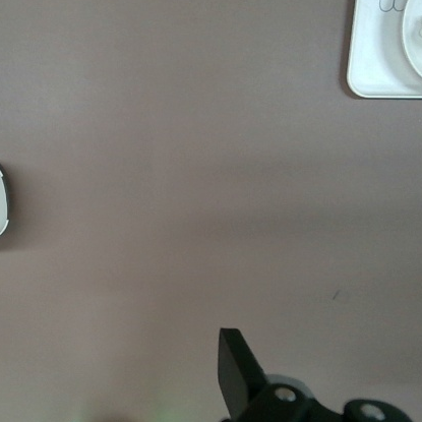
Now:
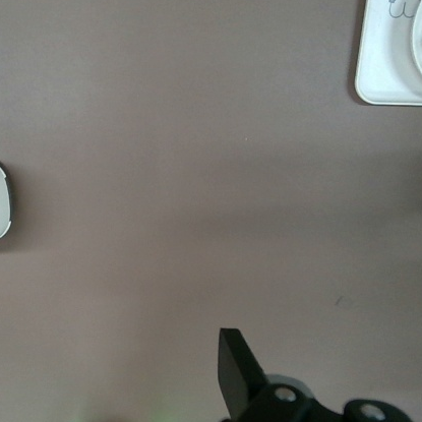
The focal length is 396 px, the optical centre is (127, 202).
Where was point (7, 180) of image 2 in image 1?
[4, 179]
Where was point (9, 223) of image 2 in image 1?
[7, 221]
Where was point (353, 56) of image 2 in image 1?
[344, 50]
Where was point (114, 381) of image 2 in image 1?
[113, 379]
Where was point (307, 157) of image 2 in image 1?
[301, 151]
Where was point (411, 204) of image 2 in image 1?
[406, 197]
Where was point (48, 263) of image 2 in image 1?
[46, 261]
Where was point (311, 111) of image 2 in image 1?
[304, 106]
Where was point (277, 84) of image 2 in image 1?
[269, 80]
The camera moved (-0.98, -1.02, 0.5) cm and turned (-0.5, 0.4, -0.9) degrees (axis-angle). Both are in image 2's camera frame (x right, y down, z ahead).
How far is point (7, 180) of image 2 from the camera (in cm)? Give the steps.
Match in image 1: (4, 179)
Lens distortion: small
Without the rotation = (4, 179) rotated by (0.5, -0.4, 0.9) degrees = (1, 174)
Shift in x = 1 - 7 = -6 px, too small to triangulate
Estimated depth ≈ 62.4 cm
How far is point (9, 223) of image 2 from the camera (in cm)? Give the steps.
Match in image 1: (7, 221)
Lens distortion: small
Without the rotation = (7, 221) rotated by (0.5, -0.4, 0.9) degrees = (4, 216)
Shift in y = 216 - 223 = -7 px, too small to triangulate
Estimated depth ≈ 62.9 cm
